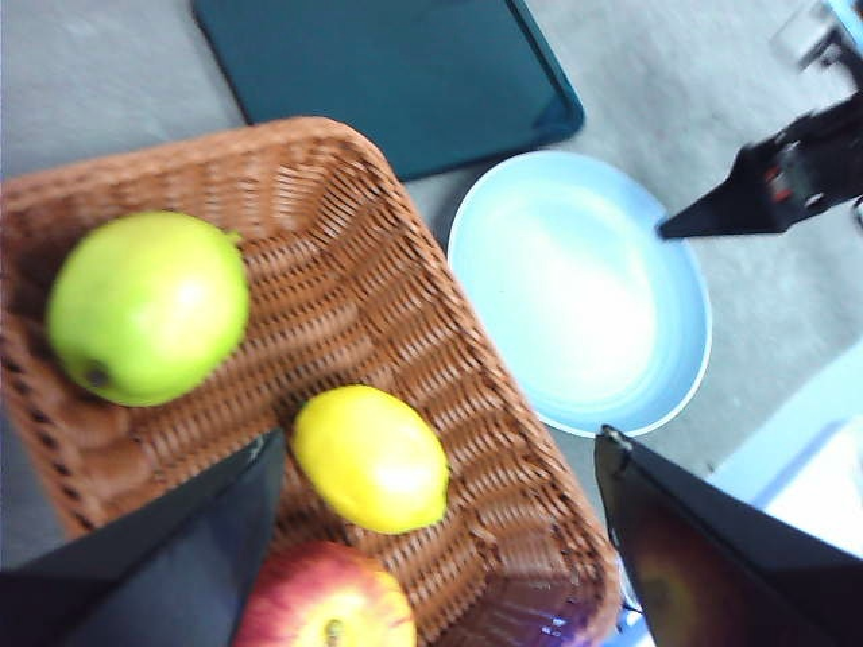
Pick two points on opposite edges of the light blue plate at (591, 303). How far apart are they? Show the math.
Actual span ≈ 21.2 cm
Edges: (512, 159), (664, 420)
Span in pixels = sqrt((664 - 512)^2 + (420 - 159)^2) = 302 px
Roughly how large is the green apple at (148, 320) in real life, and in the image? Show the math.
Actual span ≈ 7.9 cm
Edges: (148, 212), (148, 405)
Span in pixels = 405 - 212 = 193 px
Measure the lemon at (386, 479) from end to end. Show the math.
Actual span ≈ 7.4 cm
Edges: (328, 391), (419, 528)
Span in pixels = sqrt((419 - 328)^2 + (528 - 391)^2) = 164 px
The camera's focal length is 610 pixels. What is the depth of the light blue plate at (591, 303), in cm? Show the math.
Distance = focal length * actual span / span in pixels = 610 * 21.2 / 302 = 42.8 cm
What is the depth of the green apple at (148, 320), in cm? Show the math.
Distance = focal length * actual span / span in pixels = 610 * 7.9 / 193 = 25.0 cm
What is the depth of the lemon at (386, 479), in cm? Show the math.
Distance = focal length * actual span / span in pixels = 610 * 7.4 / 164 = 27.5 cm
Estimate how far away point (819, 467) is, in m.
0.485
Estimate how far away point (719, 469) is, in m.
0.445
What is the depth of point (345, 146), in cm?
32.2
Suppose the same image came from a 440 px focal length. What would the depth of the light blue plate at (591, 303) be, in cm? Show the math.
Distance = focal length * actual span / span in pixels = 440 * 21.2 / 302 = 30.9 cm
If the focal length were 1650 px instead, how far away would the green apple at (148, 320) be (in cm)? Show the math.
Distance = focal length * actual span / span in pixels = 1650 * 7.9 / 193 = 67.5 cm
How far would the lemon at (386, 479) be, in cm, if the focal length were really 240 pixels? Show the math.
Distance = focal length * actual span / span in pixels = 240 * 7.4 / 164 = 10.8 cm
